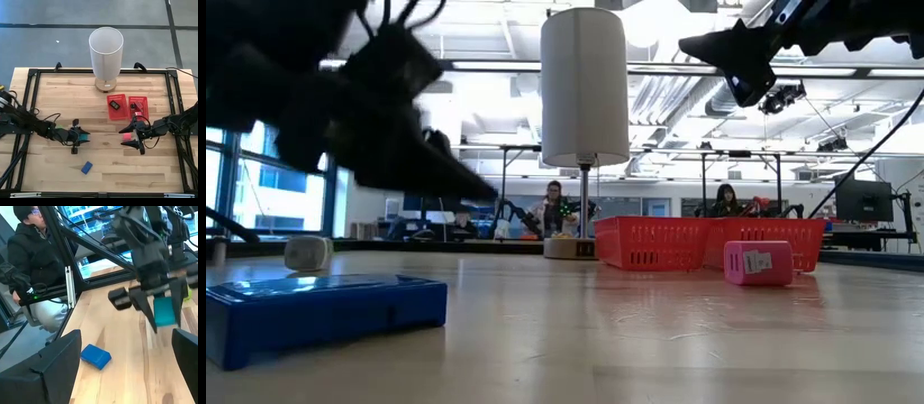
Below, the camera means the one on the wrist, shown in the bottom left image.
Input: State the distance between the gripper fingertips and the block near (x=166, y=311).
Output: ~21.3 cm.
